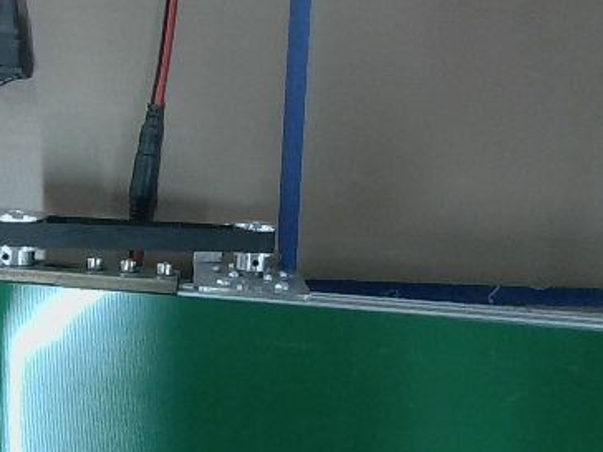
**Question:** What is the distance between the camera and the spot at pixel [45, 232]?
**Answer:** 30.3 centimetres

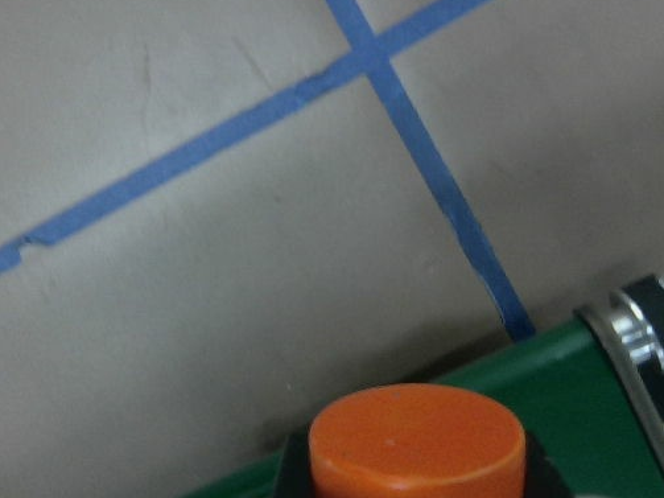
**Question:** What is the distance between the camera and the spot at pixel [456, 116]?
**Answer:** 23.0 centimetres

